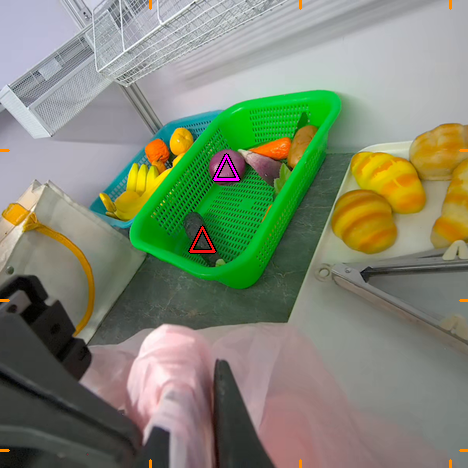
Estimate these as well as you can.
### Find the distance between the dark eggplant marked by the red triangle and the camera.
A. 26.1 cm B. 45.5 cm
B.

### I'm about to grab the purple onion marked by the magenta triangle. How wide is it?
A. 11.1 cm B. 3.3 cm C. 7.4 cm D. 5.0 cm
C.

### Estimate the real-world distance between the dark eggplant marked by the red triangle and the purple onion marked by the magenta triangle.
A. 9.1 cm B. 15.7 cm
B.

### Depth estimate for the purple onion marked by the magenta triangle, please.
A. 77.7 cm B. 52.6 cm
B.

